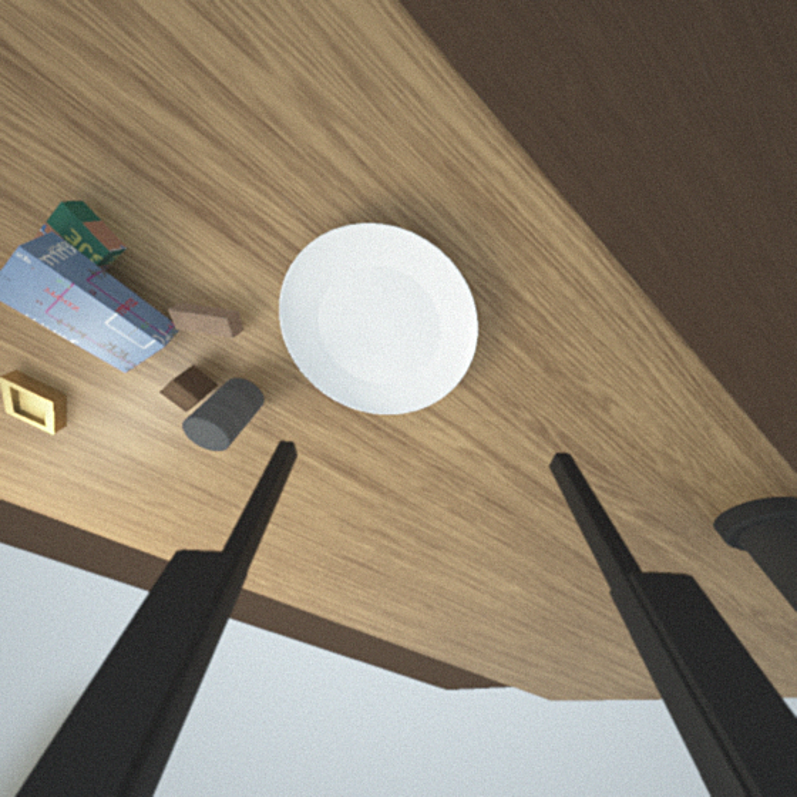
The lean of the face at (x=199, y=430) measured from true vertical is 90°.
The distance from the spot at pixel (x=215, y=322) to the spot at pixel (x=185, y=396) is 97 mm.
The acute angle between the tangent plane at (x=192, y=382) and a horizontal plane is 89°.
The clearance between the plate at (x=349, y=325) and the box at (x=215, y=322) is 46 mm.
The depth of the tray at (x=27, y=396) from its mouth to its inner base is 8 mm.
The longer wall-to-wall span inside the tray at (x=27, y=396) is 60 mm.
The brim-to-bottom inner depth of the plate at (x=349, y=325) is 13 mm.
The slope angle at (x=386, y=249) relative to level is 22°.
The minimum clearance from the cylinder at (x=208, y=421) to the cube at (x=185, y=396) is 7 mm.
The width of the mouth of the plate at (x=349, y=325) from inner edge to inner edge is 168 mm.
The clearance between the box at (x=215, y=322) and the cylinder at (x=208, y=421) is 59 mm.
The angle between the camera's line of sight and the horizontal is 52°.
